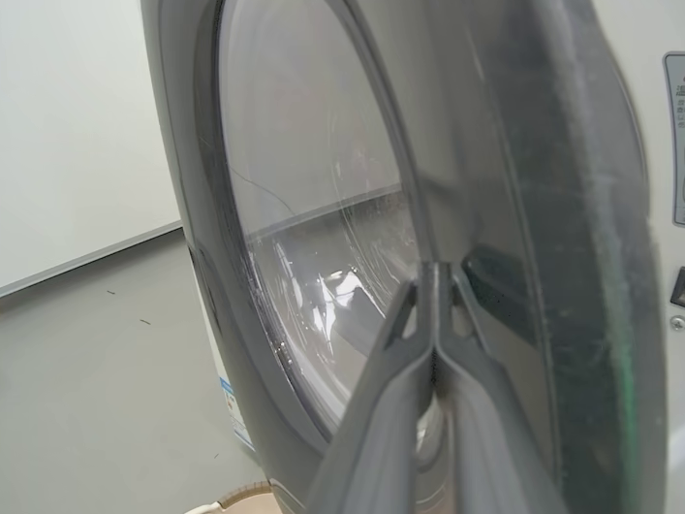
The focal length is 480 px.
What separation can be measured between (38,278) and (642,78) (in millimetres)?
1169

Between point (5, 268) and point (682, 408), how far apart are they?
3.751 feet

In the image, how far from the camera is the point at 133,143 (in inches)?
43.53

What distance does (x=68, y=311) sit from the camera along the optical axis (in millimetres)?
1015

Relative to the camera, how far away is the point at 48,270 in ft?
3.530

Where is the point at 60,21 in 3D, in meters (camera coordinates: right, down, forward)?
(-0.517, -0.434, 0.923)

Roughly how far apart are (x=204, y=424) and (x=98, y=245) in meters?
0.569

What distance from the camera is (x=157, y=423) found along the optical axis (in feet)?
2.515

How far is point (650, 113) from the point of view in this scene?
0.186 meters

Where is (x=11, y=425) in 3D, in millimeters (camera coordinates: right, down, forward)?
(-482, 246, 773)

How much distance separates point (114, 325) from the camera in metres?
0.976

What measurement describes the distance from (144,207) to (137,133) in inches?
6.82

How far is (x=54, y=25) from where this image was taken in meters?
0.919

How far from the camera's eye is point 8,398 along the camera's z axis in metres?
0.822

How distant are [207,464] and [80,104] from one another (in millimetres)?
735

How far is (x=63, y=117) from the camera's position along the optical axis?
38.85 inches

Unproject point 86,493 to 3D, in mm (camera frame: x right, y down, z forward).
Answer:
(-324, 302, 670)

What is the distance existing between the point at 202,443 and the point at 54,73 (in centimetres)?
73.0
